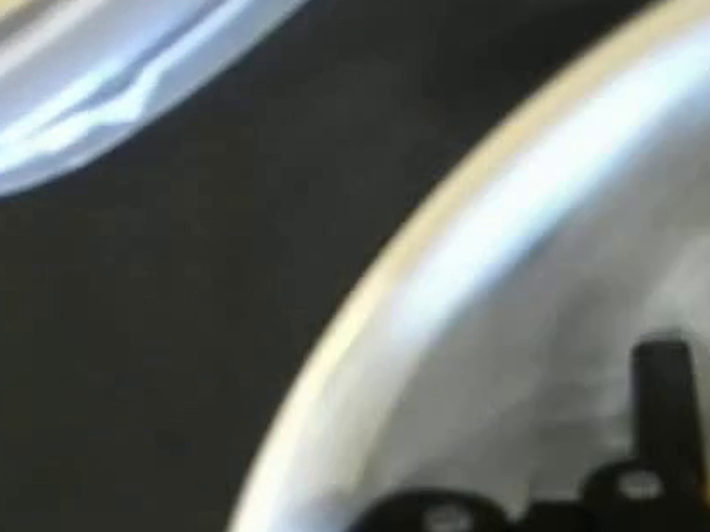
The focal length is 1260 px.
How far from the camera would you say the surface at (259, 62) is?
18.2 centimetres

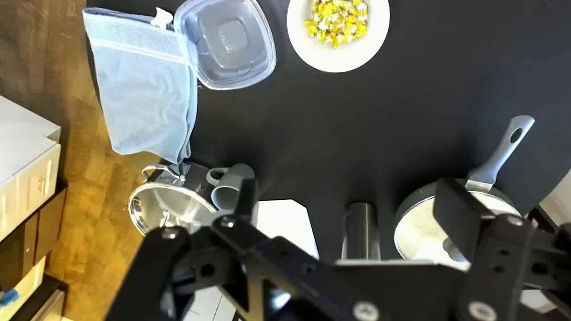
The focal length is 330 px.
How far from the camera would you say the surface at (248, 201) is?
13.2 centimetres

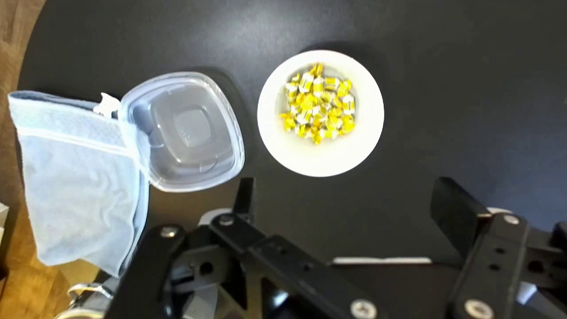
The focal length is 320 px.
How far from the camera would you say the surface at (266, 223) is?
58.4 centimetres

